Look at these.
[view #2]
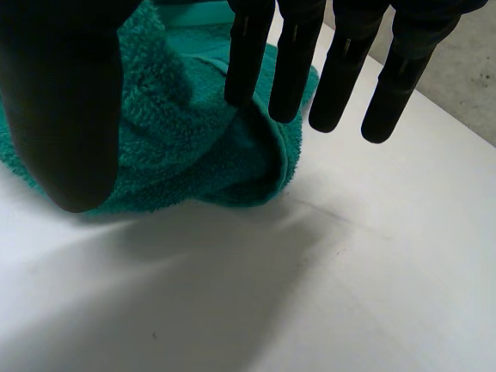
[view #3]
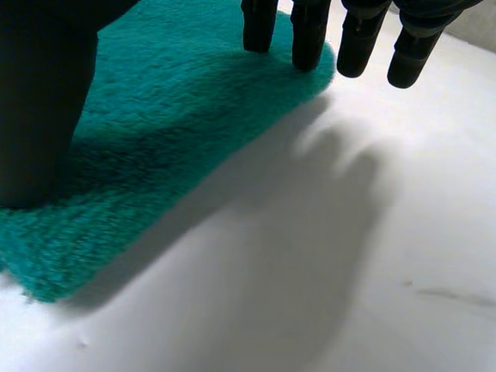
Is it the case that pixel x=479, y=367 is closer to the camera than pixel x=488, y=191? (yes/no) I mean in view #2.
Yes
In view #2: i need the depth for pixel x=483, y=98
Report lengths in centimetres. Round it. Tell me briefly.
Maybe 57cm.
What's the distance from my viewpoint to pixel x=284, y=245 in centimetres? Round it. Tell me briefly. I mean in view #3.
Looks like 14cm.
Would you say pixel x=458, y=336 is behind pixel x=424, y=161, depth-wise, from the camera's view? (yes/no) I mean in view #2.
No
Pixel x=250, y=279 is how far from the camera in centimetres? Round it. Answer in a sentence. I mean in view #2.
It's 17cm away.
